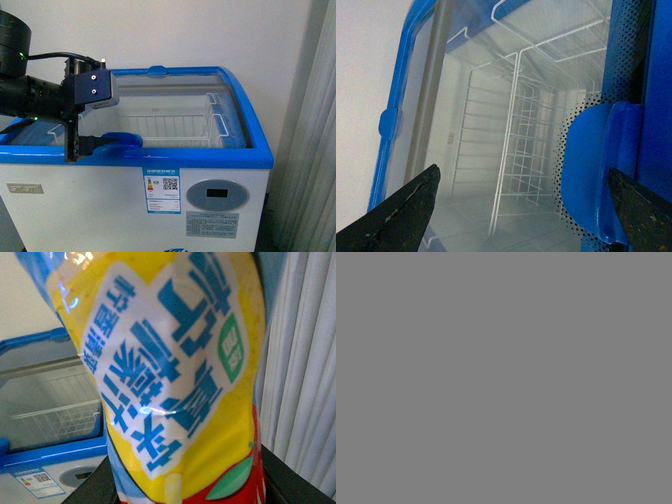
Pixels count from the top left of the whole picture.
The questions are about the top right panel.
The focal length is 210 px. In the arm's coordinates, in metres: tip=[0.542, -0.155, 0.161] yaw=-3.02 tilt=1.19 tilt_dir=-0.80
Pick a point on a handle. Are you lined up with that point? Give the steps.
Handle: at (593, 178)
Spot straight below the gripper: (572, 177)
Offset right in the picture ≈ 0.014 m
Offset up in the picture ≈ -0.002 m
Picture right, in the arm's axes = (cos(yaw), sin(yaw)) = (cos(-3.02), sin(-3.02)) = (-0.993, -0.121)
Picture up, in the arm's axes = (-sin(yaw), cos(yaw)) = (0.121, -0.993)
Move = offset right * picture right + offset up * picture up = 0.014 * (-0.993, -0.121) + (-0.002) * (0.121, -0.993) = (-0.014, 0.000) m
Goal = tip + move = (0.542, -0.155) + (-0.014, 0.000) = (0.528, -0.155) m
Distance to move = sqrt((-0.014)^2 + 0.000^2) = 0.014 m
Lined up (within 0.02 m)? 0.014 < 0.02, so yes
